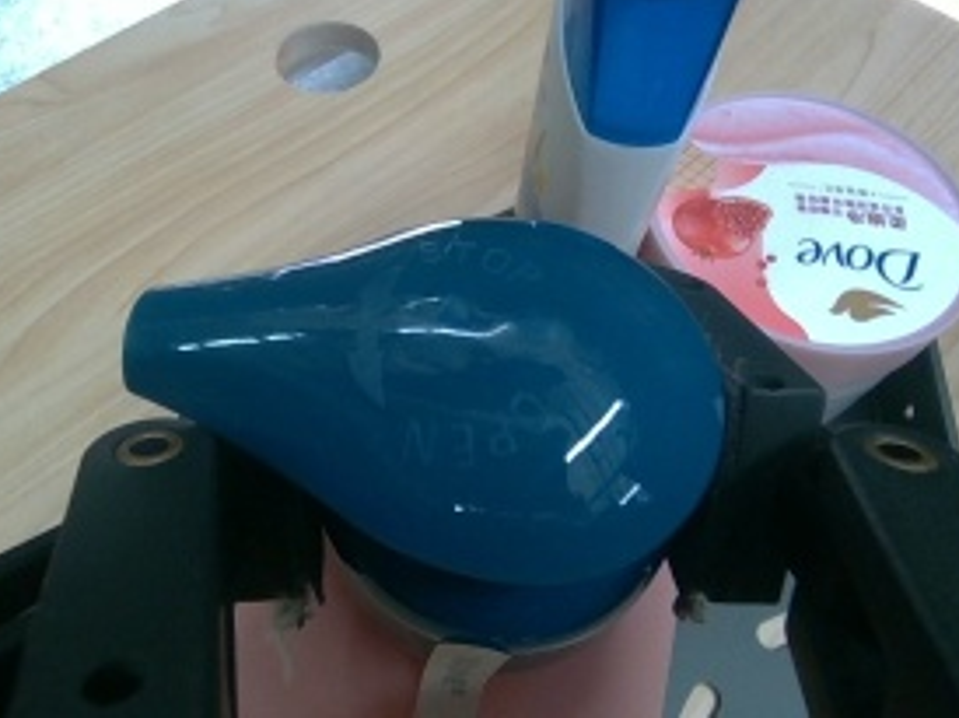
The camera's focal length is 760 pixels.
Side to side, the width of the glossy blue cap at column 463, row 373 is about 4.4 centimeters.
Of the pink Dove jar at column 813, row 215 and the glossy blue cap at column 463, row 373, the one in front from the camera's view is the glossy blue cap.
